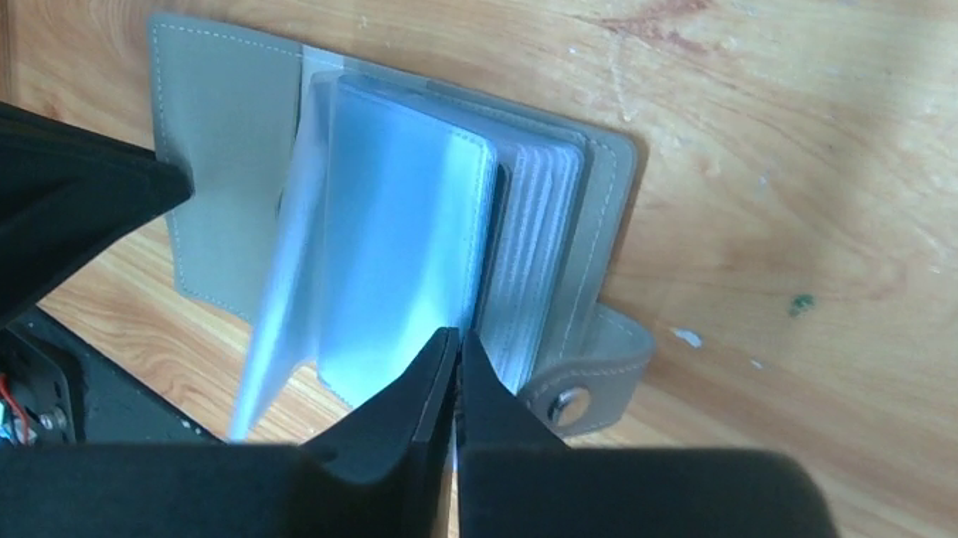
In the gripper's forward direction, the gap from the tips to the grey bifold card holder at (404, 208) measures 0.03m.
